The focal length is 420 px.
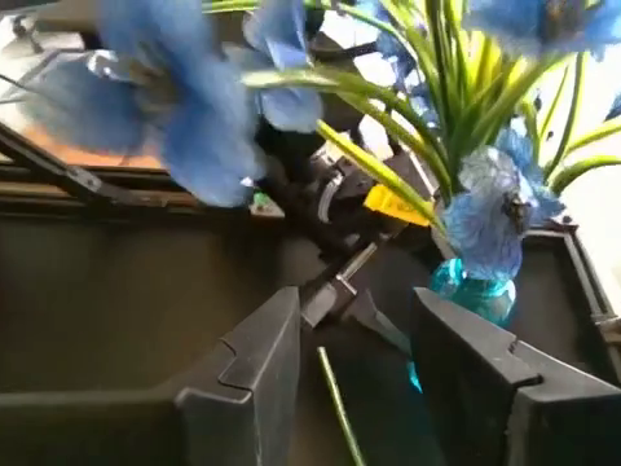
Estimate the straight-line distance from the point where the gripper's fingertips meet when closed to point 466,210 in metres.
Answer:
0.081

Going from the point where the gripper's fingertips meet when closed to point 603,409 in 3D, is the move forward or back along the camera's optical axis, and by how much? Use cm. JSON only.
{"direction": "back", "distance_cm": 6.5}

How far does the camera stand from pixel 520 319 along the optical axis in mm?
382

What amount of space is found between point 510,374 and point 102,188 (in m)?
0.490

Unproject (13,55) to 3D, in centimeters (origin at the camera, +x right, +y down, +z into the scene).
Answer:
(-187.1, -112.1, 268.9)

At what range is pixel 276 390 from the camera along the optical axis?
7.1cm

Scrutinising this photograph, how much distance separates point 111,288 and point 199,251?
9.2 centimetres

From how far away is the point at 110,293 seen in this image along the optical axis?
41.9 centimetres

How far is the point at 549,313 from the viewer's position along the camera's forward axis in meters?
0.384

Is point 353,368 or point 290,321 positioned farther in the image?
point 353,368

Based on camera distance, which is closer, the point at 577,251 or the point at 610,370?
the point at 610,370

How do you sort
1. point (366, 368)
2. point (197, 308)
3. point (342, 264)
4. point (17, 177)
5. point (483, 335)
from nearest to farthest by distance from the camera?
point (483, 335) → point (342, 264) → point (366, 368) → point (197, 308) → point (17, 177)

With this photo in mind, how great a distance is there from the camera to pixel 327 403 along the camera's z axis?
336 mm

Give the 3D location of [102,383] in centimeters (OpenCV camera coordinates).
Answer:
(-17.3, 12.6, 35.4)

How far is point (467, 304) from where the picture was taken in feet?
0.856

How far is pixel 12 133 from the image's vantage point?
432 mm

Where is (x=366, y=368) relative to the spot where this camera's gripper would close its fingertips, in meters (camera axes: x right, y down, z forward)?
(0.034, 0.095, 0.246)

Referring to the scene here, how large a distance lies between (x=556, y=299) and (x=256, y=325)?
15.79 inches

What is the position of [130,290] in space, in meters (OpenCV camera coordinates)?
(-0.178, 0.057, 0.421)

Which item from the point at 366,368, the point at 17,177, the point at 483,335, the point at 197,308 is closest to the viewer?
the point at 483,335

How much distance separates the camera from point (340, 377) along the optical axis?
35.0 centimetres

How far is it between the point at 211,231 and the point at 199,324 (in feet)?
0.391

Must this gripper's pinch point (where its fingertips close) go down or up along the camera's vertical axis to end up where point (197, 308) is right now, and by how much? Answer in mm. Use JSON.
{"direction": "down", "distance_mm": 53}

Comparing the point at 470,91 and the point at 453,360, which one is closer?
the point at 453,360

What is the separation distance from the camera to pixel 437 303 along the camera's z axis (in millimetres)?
93

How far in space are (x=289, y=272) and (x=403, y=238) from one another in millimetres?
127

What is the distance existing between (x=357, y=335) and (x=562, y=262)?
0.228 metres
